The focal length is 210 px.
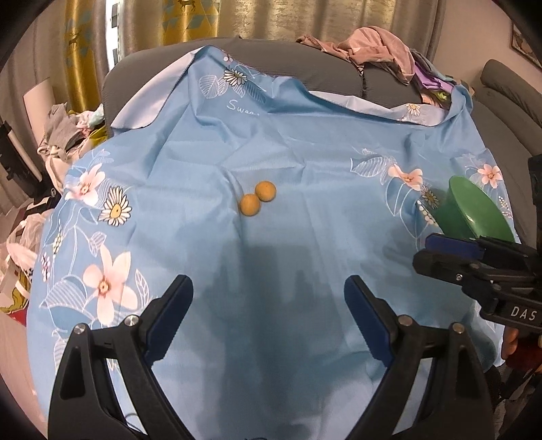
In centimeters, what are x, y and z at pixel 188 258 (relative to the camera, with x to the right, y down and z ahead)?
(-8.8, 3.9, 20.5)

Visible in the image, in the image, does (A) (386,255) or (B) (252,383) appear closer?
(B) (252,383)

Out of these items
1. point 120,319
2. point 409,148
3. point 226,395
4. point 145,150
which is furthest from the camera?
point 409,148

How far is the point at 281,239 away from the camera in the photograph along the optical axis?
9.44 inches

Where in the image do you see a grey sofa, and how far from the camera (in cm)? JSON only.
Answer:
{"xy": [332, 78], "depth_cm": 47.5}

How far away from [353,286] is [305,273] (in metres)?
0.12

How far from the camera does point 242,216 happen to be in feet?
0.82

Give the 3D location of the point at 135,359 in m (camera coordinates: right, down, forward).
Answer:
(-0.044, 0.045, 0.045)

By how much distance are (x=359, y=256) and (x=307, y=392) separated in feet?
0.54

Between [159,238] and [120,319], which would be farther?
[159,238]

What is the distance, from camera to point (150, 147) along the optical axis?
30.6 centimetres

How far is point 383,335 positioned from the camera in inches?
2.53

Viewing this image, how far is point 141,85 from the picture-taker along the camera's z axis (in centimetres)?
35.7

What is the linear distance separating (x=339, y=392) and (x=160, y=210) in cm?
27.7

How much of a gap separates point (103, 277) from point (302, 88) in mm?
554

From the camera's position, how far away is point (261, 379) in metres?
0.14

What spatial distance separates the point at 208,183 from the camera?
246 millimetres

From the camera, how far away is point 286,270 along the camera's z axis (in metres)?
0.21

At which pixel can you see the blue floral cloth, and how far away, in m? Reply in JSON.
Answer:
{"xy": [305, 169], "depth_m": 0.290}
